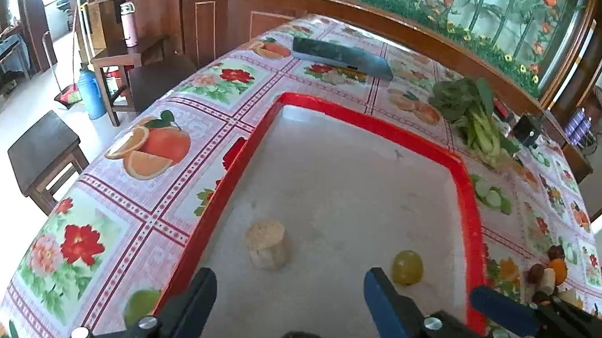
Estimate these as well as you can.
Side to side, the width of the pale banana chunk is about 0.02 m.
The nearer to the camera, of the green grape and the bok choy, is the green grape.
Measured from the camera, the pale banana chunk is 0.14 m away.
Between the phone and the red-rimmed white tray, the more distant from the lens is the phone.
